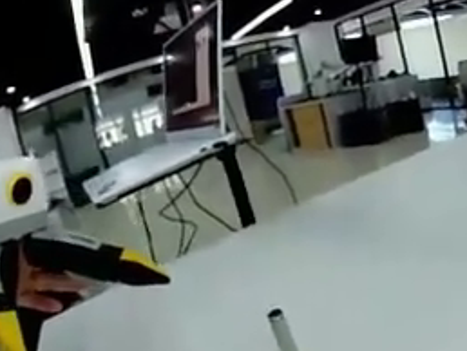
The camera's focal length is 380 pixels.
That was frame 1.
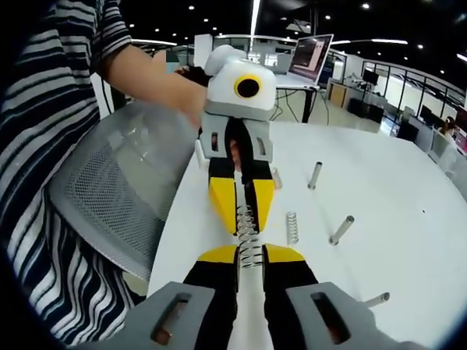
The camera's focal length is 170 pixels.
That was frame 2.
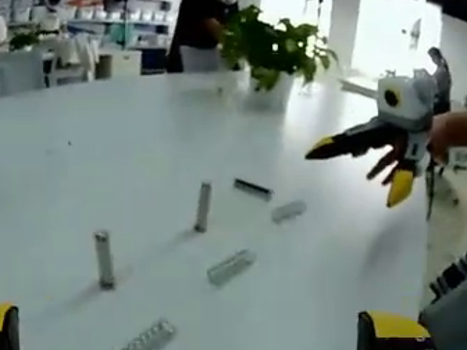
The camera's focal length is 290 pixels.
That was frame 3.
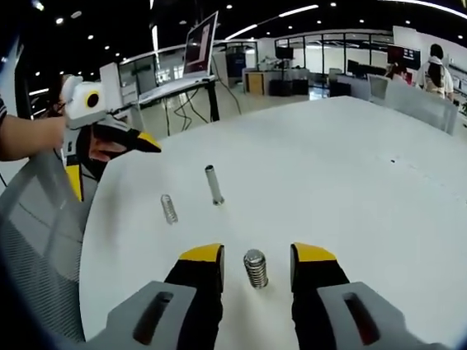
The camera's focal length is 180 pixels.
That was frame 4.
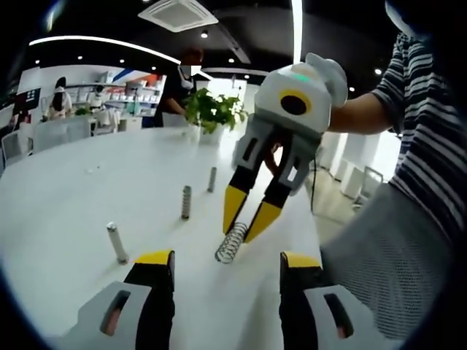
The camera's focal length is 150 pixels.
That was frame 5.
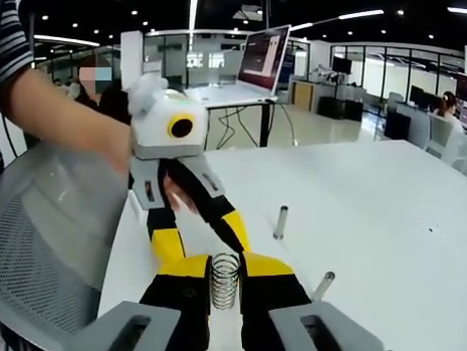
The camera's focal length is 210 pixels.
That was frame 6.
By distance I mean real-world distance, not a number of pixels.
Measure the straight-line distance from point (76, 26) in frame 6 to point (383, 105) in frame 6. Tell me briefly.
Straight line: 816 centimetres.
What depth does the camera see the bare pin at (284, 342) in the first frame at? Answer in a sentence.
Its depth is about 25 centimetres.
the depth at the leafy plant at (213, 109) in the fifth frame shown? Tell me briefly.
Somewhere near 79 centimetres.
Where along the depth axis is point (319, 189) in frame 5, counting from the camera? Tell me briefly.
Depth: 304 centimetres.
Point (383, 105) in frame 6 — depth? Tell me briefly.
Looks like 438 centimetres.
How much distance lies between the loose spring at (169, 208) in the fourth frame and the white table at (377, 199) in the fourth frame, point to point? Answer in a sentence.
It's about 31 centimetres.
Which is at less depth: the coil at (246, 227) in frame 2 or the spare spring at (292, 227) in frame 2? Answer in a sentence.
The coil sits closer.
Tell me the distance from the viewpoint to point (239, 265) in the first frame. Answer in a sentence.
That's 50 centimetres.
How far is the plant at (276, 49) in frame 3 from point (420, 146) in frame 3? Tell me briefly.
64 centimetres or so.
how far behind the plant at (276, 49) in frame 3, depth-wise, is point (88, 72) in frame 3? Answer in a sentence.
Point (88, 72) in frame 3 sits 168 centimetres further back.
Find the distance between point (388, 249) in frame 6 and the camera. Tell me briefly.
Looks like 28 centimetres.
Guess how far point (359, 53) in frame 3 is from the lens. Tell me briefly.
Maybe 448 centimetres.
